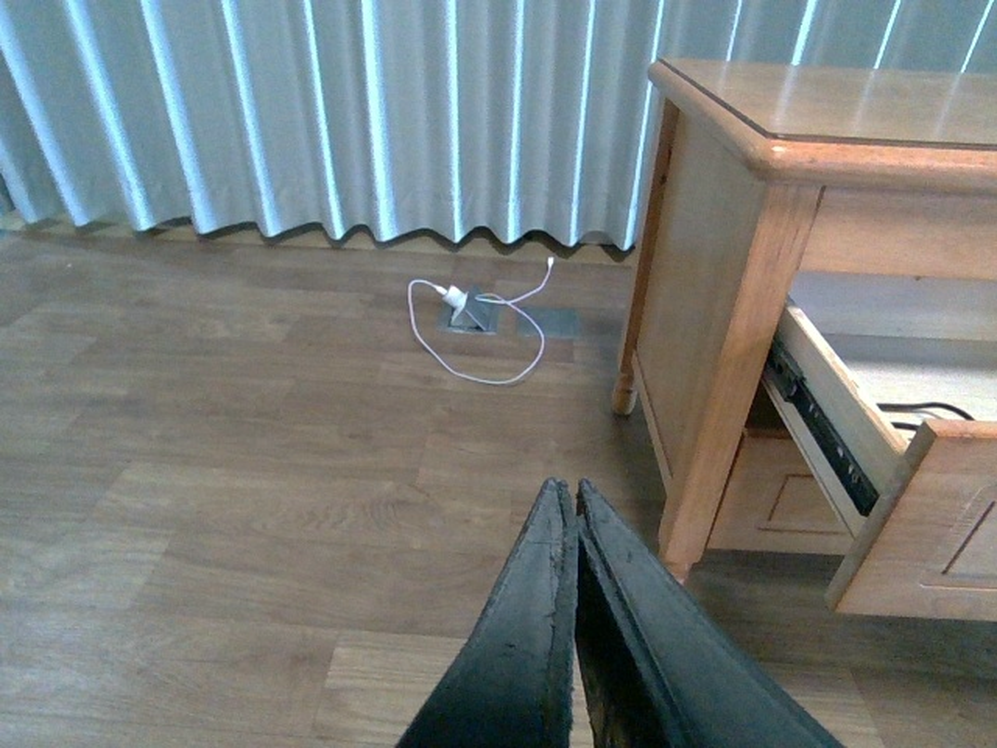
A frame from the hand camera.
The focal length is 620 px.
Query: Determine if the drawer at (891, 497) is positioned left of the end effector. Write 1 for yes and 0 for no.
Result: 0
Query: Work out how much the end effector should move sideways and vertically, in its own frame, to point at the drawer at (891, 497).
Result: right: 20.3 cm / down: 15.0 cm
